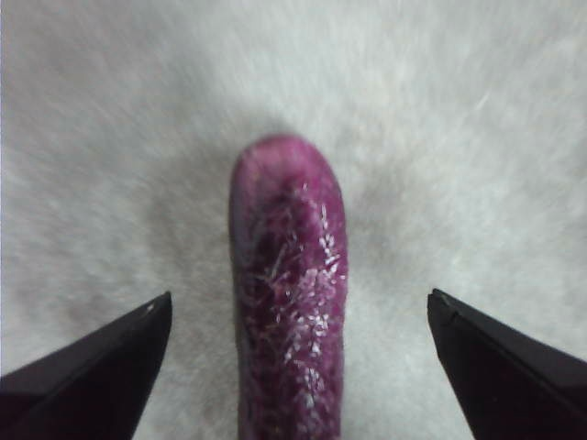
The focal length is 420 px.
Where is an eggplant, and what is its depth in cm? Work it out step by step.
Location: (289, 293)
Opposite edges: (234, 290), (347, 285)
Size in the image = √((347 - 234)² + (290 - 285)²) = 113 px
Physical size ≈ 4.1 cm
Depth = focal length × physical size / size in the image = 420 × 4.1 / 113 = 15.2 cm
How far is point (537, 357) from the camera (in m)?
0.089
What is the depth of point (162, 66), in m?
0.183
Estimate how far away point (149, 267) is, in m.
0.176
